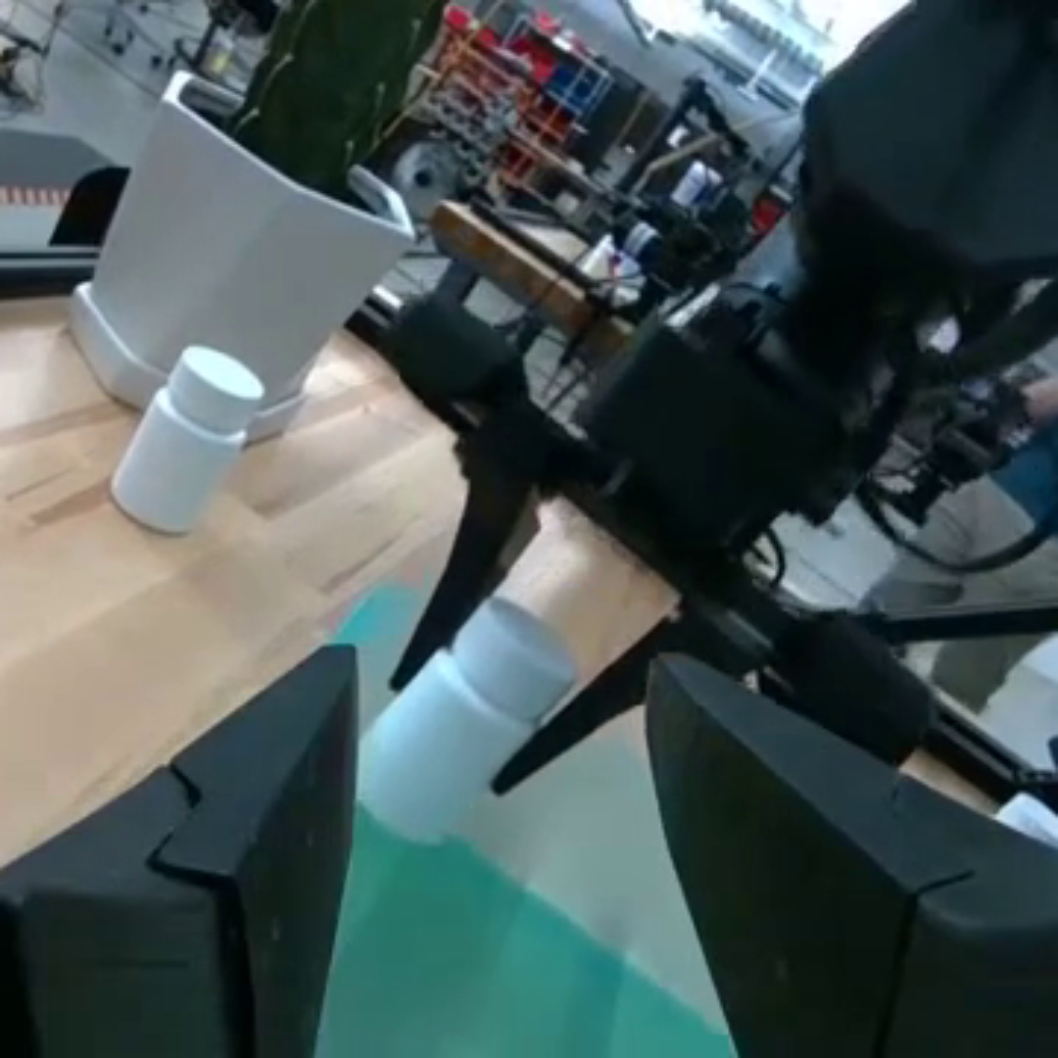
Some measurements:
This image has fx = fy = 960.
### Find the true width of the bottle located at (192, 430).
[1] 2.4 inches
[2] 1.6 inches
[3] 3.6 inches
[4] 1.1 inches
[2] 1.6 inches

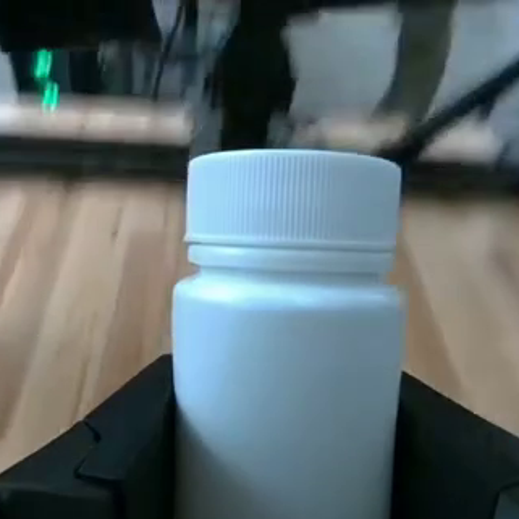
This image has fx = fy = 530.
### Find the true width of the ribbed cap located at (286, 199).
0.5 inches.

